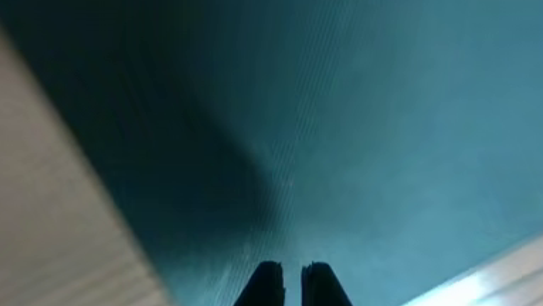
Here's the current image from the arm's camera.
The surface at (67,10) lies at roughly 166 millimeters from the camera.
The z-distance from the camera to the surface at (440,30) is 180 millimeters.
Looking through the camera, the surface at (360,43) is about 177 millimeters away.
